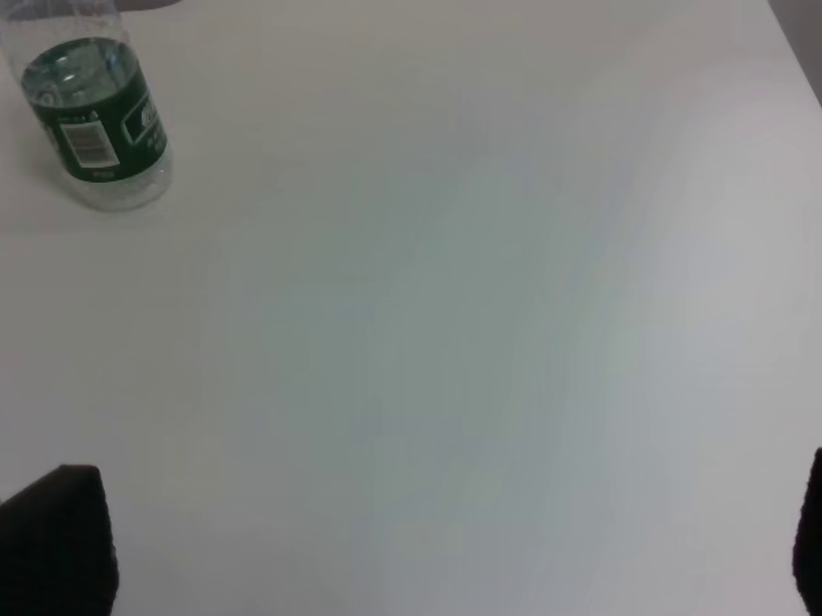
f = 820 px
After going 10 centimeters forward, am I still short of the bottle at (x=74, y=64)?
yes
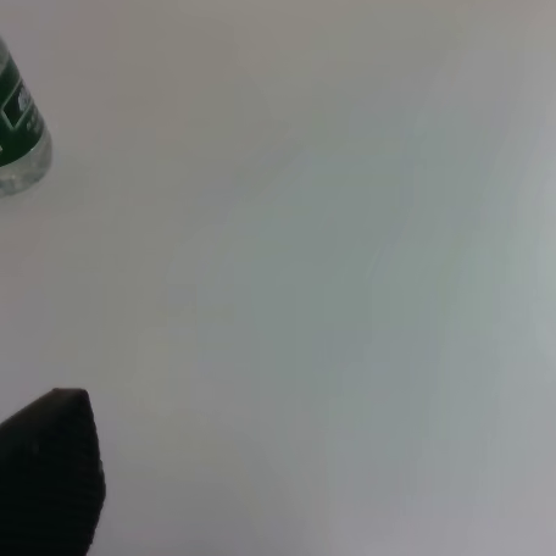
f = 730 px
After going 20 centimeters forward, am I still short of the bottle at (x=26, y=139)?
yes
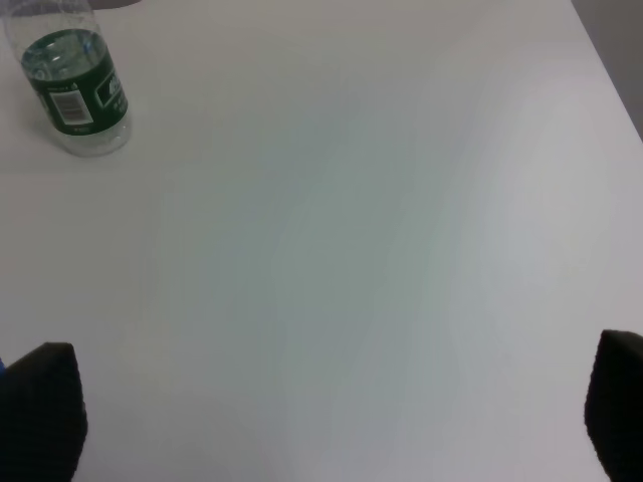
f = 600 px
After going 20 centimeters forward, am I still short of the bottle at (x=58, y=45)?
yes
